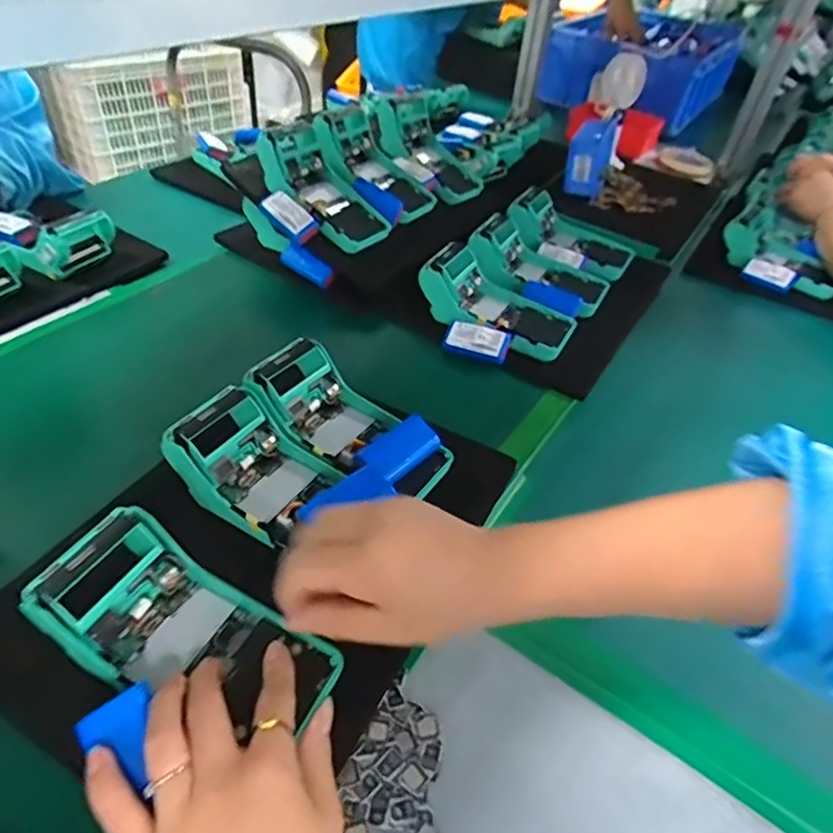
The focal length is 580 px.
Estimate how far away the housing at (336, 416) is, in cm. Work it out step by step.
Opposite edges: (260, 362), (432, 489)
True span ≈ 17.9 cm
Apparent span = √((432 - 260)² + (489 - 362)²) = 214 px
Depth = focal length · true span / apparent span = 580 · 17.9 / 214 = 48.5 cm
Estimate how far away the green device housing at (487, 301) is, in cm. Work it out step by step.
Opposite edges: (424, 263), (559, 355)
True span ≈ 18.1 cm
Apparent span = √((559 - 424)² + (355 - 263)²) = 163 px
Depth = focal length · true span / apparent span = 580 · 18.1 / 163 = 64.4 cm
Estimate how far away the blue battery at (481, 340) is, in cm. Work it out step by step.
Opposite edges: (445, 333), (507, 350)
True span ≈ 6.8 cm
Apparent span = √((507 - 445)² + (350 - 333)²) = 64 px
Depth = focal length · true span / apparent span = 580 · 6.8 / 64 = 61.6 cm
